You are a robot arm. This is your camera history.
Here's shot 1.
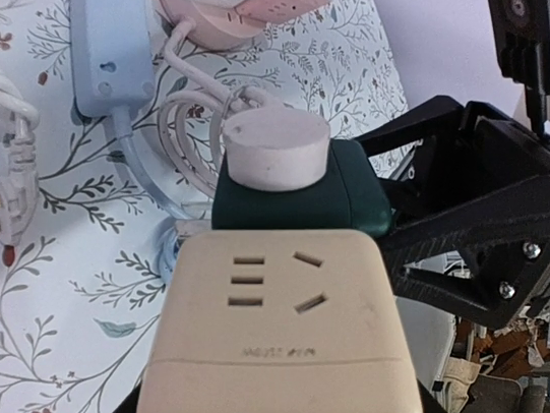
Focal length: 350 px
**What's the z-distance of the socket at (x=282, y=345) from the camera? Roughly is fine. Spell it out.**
Sixty-four millimetres.

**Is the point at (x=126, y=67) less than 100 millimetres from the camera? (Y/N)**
N.

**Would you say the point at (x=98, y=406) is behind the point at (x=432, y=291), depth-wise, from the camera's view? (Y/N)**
Y.

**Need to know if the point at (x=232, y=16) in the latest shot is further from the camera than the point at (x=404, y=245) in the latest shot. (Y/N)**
Y.

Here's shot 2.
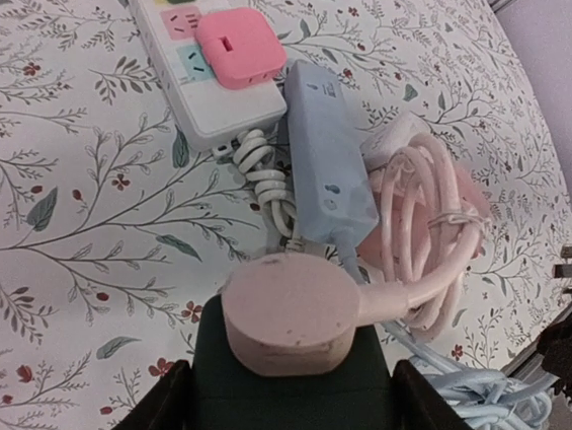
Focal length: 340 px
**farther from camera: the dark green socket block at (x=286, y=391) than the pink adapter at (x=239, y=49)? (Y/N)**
N.

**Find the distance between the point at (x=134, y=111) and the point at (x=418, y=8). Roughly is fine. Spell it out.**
Four hundred fifty-six millimetres.

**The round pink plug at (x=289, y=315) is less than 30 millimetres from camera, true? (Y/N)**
N.

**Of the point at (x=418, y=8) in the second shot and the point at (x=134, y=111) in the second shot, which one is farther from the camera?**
The point at (x=418, y=8) in the second shot.

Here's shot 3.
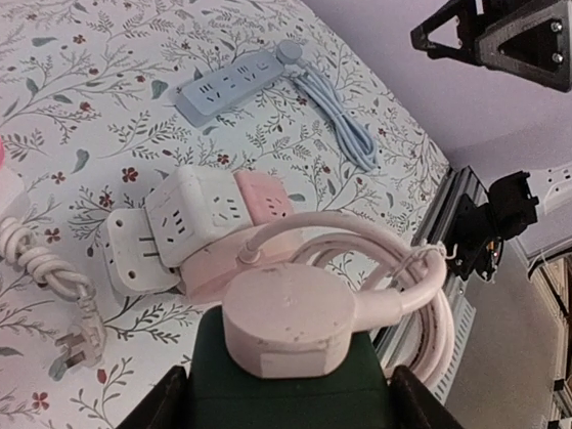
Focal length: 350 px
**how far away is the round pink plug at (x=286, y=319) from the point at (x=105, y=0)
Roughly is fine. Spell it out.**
Five hundred three millimetres.

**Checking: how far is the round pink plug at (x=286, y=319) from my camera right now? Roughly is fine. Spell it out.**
Eighty-two millimetres.

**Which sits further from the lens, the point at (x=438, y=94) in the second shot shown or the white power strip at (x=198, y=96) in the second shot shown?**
The point at (x=438, y=94) in the second shot shown.

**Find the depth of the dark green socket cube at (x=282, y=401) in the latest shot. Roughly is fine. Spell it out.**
Seventy-six millimetres.

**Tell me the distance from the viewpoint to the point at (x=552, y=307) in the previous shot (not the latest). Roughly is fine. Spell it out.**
Four hundred twenty-six millimetres.

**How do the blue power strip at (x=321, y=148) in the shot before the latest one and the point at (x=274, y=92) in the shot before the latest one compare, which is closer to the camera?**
The blue power strip at (x=321, y=148) in the shot before the latest one.

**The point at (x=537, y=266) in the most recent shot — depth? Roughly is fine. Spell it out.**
Six hundred ninety-four millimetres.

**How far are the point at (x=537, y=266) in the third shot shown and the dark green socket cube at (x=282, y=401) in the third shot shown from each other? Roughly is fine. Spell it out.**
Eight hundred seventy-five millimetres.

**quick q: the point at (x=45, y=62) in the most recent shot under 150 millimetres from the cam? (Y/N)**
N.

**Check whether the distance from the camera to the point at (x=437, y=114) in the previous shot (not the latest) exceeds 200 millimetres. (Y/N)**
Y.

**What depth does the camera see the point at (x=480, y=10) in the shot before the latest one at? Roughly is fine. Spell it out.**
Five hundred seventy-six millimetres.

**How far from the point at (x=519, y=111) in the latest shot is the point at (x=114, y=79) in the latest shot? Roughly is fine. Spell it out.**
Seven hundred ten millimetres.

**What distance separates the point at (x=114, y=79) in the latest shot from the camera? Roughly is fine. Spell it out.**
Three hundred thirty-seven millimetres.

